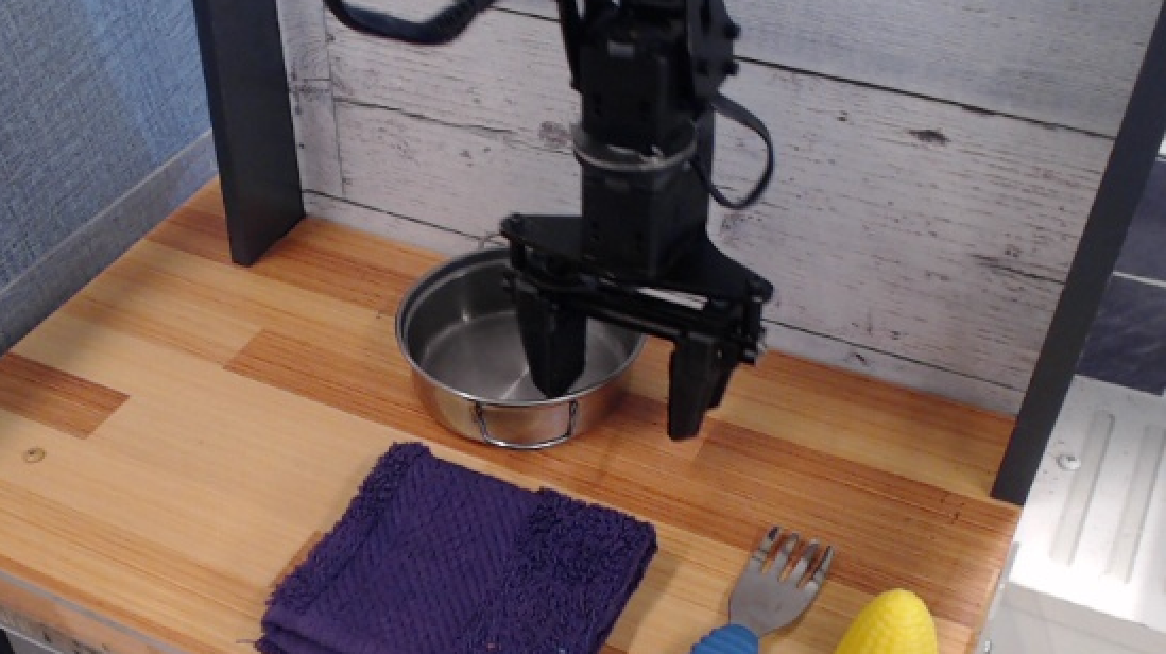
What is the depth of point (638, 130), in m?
0.41
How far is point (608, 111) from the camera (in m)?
0.41
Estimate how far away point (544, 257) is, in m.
0.47
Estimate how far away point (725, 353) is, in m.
0.45
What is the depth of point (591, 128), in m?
0.41
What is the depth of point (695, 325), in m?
0.44
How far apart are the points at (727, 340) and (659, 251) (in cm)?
3.9
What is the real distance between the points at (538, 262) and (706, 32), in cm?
11.0
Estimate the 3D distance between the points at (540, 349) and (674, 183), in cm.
8.6
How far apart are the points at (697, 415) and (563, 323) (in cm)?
6.4
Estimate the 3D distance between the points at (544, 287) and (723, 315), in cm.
6.8
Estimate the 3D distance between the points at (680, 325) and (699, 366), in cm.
1.7
